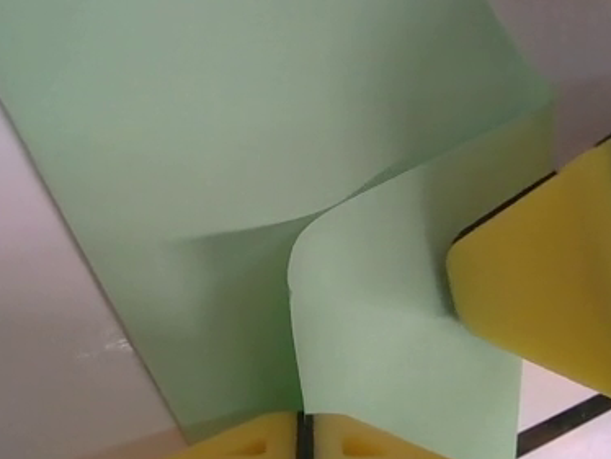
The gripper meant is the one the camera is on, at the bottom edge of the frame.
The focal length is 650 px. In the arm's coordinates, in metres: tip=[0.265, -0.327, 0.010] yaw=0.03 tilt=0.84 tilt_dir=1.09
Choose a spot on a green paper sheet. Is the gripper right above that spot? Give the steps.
Green paper sheet: pixel (227, 22)
Where the gripper would land: (292, 442)
Error right in the image ≈ -0.013 m
Error up in the image ≈ 0.066 m
Image right, in the arm's axes = (cos(yaw), sin(yaw)) = (cos(0.03), sin(0.03)) = (1.000, 0.030)
Image up, in the arm's axes = (-sin(yaw), cos(yaw)) = (-0.030, 1.000)
Move = error right · image right + error up · image up = -0.013 · (1.000, 0.030) + 0.066 · (-0.030, 1.000) = (-0.015, 0.066) m
Target = tip + move = (0.265, -0.327) + (-0.015, 0.066) = (0.250, -0.261) m
Distance to move = √((-0.015)² + 0.066²) = 0.068 m
Lined up (within 0.02 m)? 0.068 ≥ 0.02, so no
